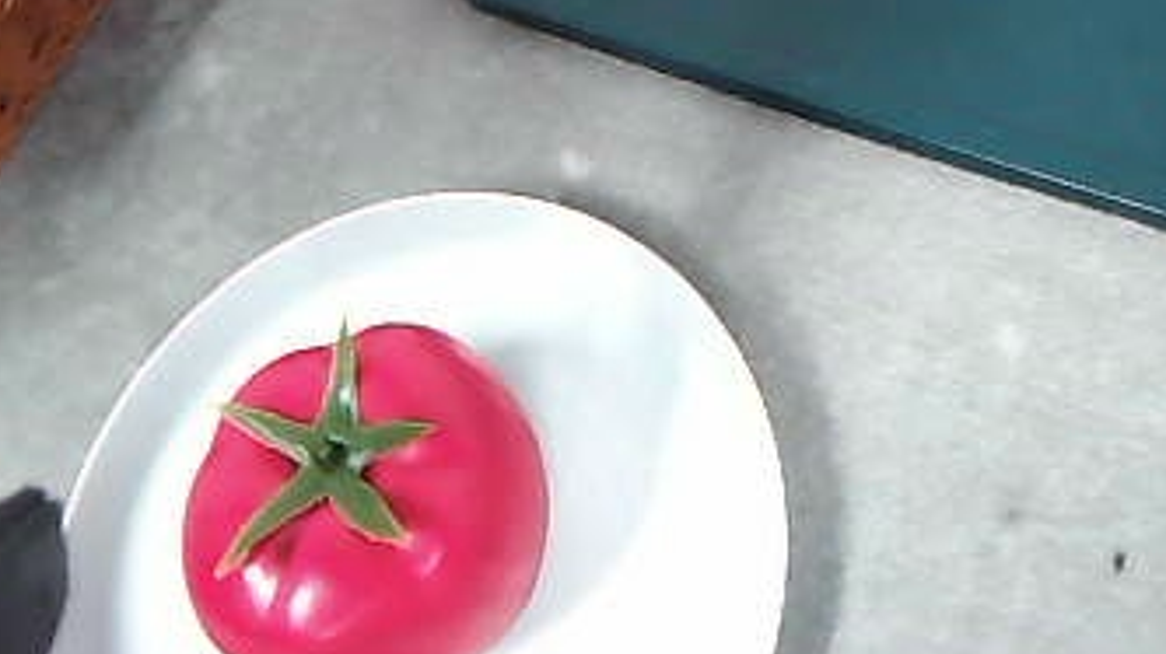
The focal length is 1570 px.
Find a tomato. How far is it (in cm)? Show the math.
Position in the image: (362, 529)
Opposite edges: (187, 514), (544, 514)
Size in pixels = 544 - 187 = 357 px
Real size ≈ 7.7 cm
Depth = focal length * real size / size in pixels = 1570 * 7.7 / 357 = 33.9 cm
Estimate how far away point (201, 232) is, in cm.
44.9
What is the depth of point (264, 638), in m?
0.325
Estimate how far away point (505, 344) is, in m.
0.400
